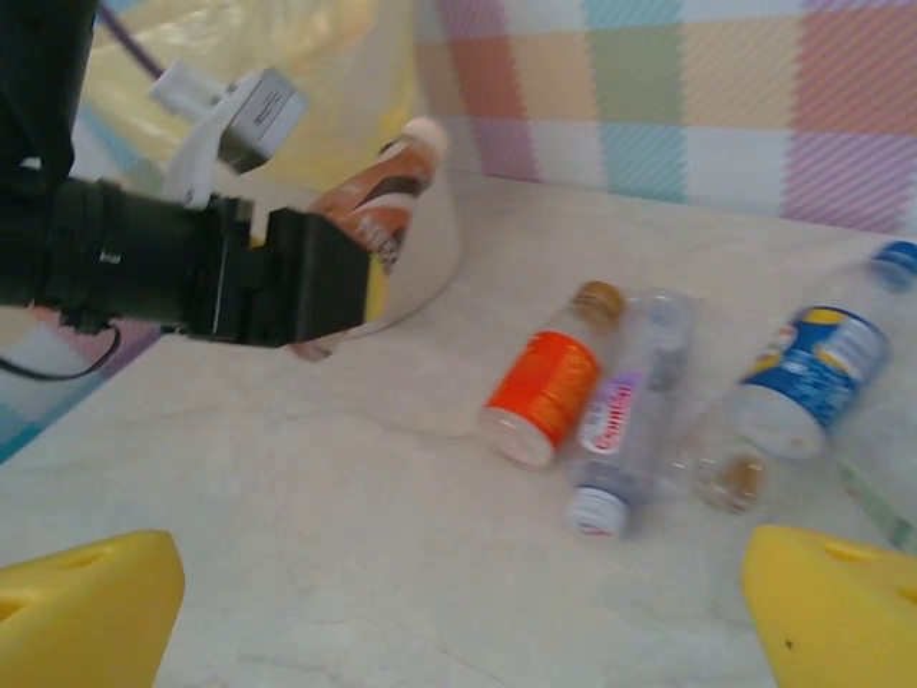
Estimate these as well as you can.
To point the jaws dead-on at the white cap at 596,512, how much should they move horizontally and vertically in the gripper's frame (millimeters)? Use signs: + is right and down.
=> (+79, +150)
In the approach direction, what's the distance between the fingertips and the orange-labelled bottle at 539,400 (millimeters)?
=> 242
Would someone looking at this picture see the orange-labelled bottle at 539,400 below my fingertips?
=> no
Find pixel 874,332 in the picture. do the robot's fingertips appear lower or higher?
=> lower
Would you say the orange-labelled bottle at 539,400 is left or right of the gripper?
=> right
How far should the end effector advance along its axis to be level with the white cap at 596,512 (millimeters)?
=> 173
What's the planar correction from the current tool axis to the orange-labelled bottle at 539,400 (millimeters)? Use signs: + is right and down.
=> (+54, +119)
